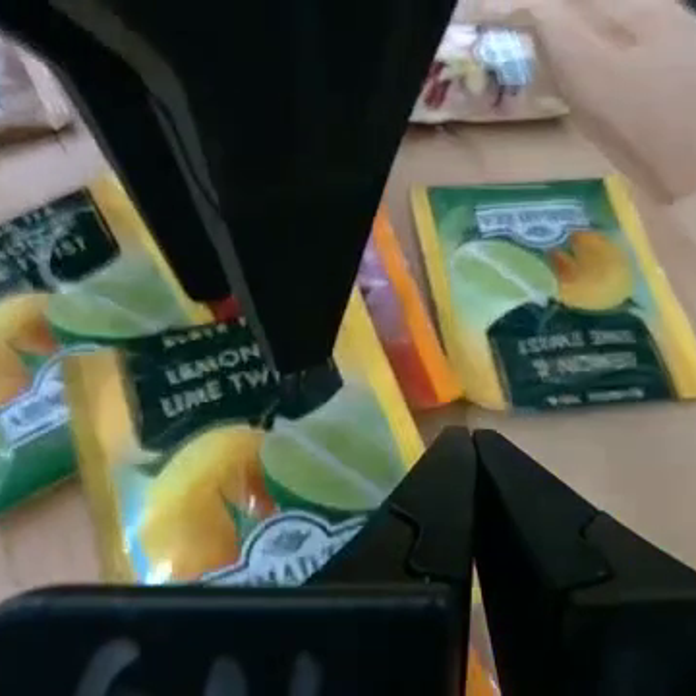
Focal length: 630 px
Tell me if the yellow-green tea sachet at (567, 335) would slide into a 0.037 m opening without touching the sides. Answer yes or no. no
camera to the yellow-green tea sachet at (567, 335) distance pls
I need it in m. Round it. 0.16 m
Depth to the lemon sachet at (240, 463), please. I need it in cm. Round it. 12 cm
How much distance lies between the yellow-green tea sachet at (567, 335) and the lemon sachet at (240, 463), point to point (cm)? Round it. 8 cm
